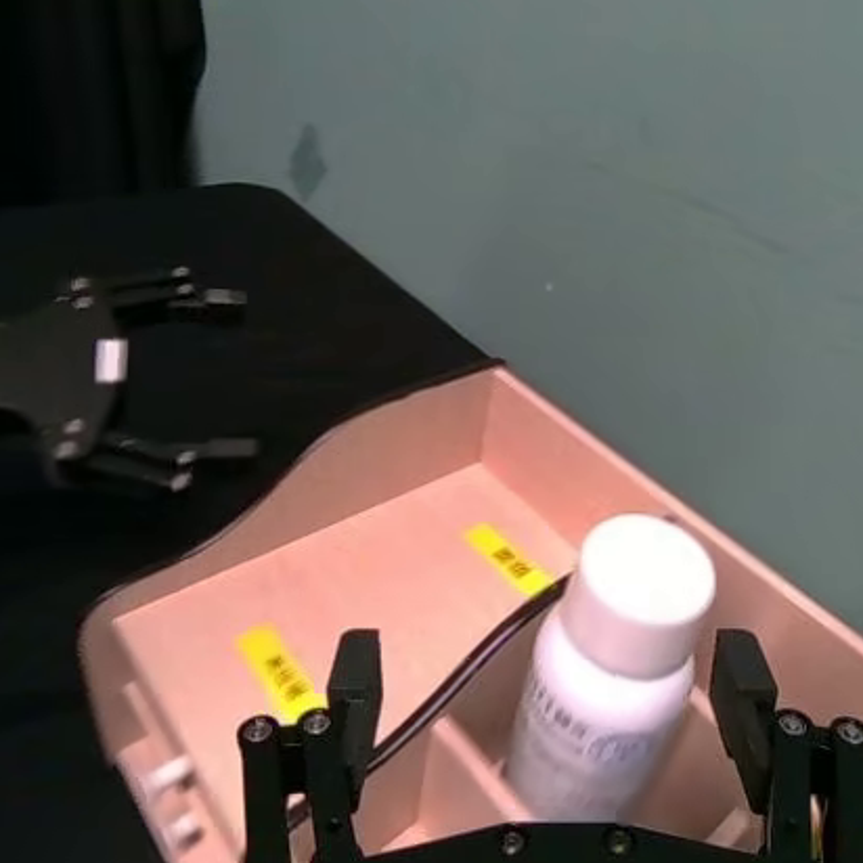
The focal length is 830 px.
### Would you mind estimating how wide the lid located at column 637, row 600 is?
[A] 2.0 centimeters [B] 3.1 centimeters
B

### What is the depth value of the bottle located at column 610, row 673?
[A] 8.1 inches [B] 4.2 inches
A

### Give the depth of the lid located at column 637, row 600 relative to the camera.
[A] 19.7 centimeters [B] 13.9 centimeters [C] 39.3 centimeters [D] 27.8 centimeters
A

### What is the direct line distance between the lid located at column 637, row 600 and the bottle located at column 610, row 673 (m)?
0.023 meters

